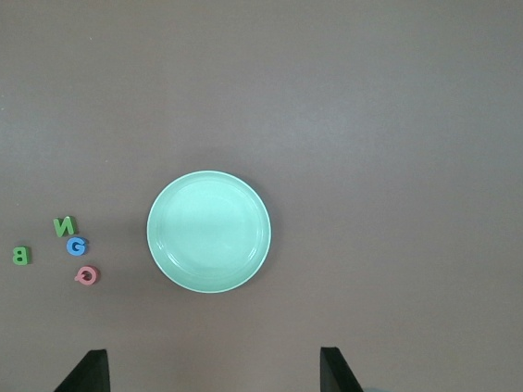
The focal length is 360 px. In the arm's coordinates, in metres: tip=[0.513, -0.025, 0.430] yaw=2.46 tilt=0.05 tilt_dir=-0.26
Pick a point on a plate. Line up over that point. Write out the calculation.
Plate: at (208, 221)
Going straight down, the gripper lands at: (242, 224)
Gap right in the picture ~ -0.055 m
Gap up in the picture ~ 0.004 m
Picture right, in the arm's axes = (cos(yaw), sin(yaw)) = (cos(2.46), sin(2.46)) = (-0.777, 0.630)
Picture up, in the arm's axes = (-sin(yaw), cos(yaw)) = (-0.630, -0.777)
Move = gap right * picture right + gap up * picture up = -0.055 * (-0.777, 0.630) + 0.004 * (-0.630, -0.777) = (0.040, -0.038) m
Target = tip + move = (0.513, -0.025) + (0.040, -0.038) = (0.553, -0.063) m
Length of the move = sqrt(0.040**2 + (-0.038)**2) = 0.055 m
Lined up to begin with (within 0.02 m)? 0.055 >= 0.02, so no
